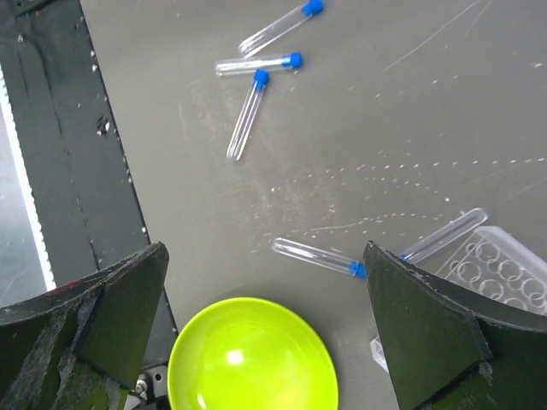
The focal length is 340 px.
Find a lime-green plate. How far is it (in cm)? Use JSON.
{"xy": [245, 354], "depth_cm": 30.1}
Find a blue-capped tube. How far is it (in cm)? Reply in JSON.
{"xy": [248, 114], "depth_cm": 31.8}
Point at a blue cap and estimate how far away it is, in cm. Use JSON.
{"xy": [261, 76], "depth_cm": 30.8}
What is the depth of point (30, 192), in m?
0.36
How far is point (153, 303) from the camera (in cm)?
13.4
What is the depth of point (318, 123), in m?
0.30
